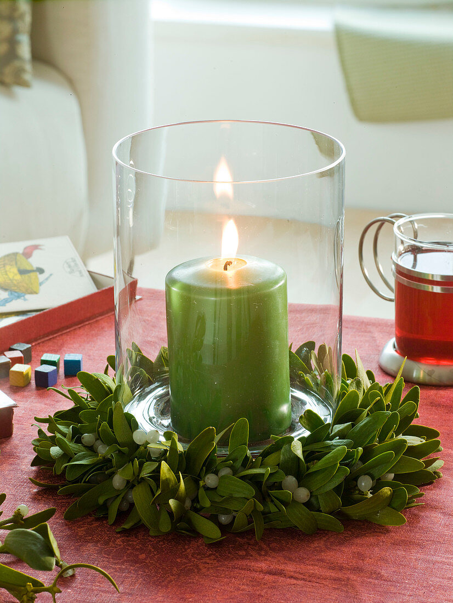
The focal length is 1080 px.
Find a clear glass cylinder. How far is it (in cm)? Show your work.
Position in the image: (222, 284)
Edges: (222, 429), (229, 123)
Size in pixels = sqrt((229 - 222)**2 + (429 - 123)**2) = 306 px
True size ~ 18.8 cm
Depth = focal length * true size / size in pixels = 1080 * 18.8 / 306 = 66.4 cm
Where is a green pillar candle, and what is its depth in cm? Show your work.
Position in the image: (228, 346)
Edges: (223, 259), (250, 440)
Size in pixels = sqrt((250 - 223)**2 + (440 - 259)**2) = 183 px
True size ~ 10.9 cm
Depth = focal length * true size / size in pixels = 1080 * 10.9 / 183 = 64.3 cm
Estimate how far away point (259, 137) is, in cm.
74.1
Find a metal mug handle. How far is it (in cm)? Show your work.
Position in the image: (375, 253)
Edges: (375, 294), (380, 216)
Size in pixels = sqrt((380 - 375)**2 + (294 - 216)**2) = 78 px
True size ~ 6.8 cm
Depth = focal length * true size / size in pixels = 1080 * 6.8 / 78 = 94.2 cm
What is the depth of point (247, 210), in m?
0.636
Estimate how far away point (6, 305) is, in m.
1.039
